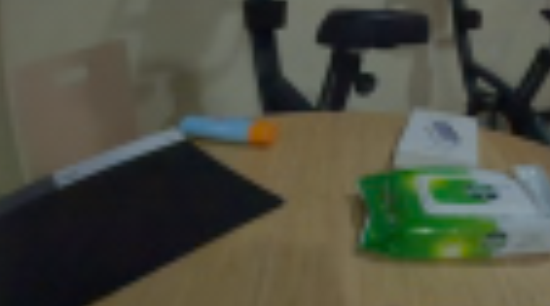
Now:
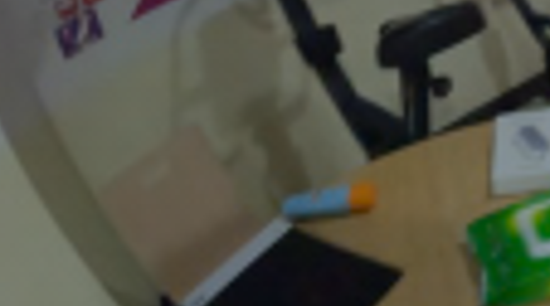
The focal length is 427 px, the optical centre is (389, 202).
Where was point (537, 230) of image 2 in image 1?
[434, 193]
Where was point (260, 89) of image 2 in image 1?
[192, 40]
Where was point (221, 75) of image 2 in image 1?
[163, 12]
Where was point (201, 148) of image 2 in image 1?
[121, 66]
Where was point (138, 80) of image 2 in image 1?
out of view
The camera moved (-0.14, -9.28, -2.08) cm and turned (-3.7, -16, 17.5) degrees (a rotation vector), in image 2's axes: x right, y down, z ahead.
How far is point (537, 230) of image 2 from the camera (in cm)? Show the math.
Same point in image 1: (434, 193)
Lens distortion: too large to triangulate
Depth ≈ 40.4 cm
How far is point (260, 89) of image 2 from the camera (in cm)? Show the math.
Same point in image 1: (192, 40)
Lens distortion: too large to triangulate
Depth ≈ 183.2 cm
